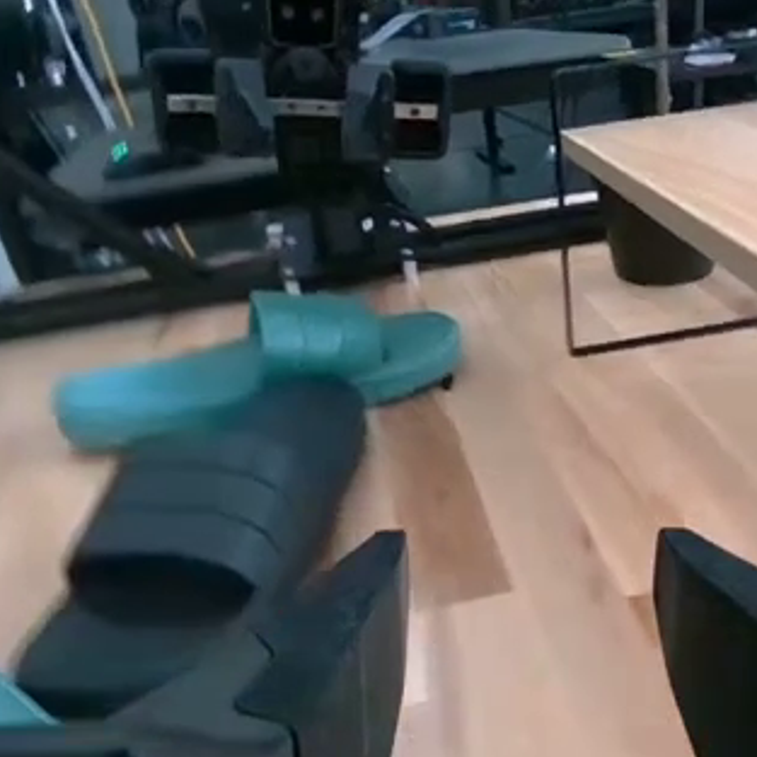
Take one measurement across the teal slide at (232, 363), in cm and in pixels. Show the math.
Actual span ≈ 25.4 cm
Endpoints: (56, 393), (455, 325)
Span in pixels = √((455 - 56)² + (393 - 325)²) = 405 px
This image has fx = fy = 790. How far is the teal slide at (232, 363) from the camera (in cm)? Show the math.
Distance from the camera = focal length · actual span / span in pixels = 790 · 25.4 / 405 = 49.5 cm
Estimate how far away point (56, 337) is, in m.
0.689
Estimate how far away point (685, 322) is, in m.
0.561
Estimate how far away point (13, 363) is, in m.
0.648
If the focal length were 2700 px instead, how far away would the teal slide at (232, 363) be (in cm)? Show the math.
Distance from the camera = focal length · actual span / span in pixels = 2700 · 25.4 / 405 = 169.3 cm
